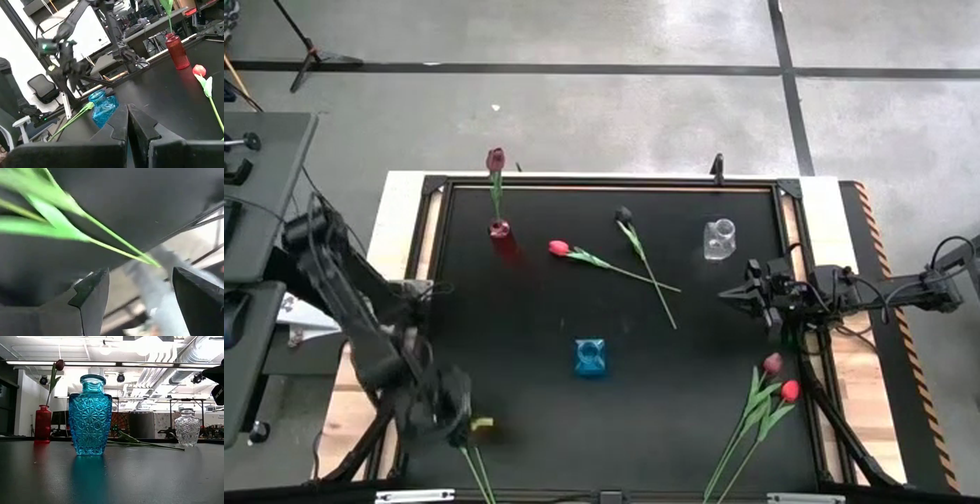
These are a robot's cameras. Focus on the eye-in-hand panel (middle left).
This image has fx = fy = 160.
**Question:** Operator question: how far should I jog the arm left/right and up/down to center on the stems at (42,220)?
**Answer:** left: 10.5cm / up: 2.2cm

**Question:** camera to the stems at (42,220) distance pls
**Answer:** 17.8cm

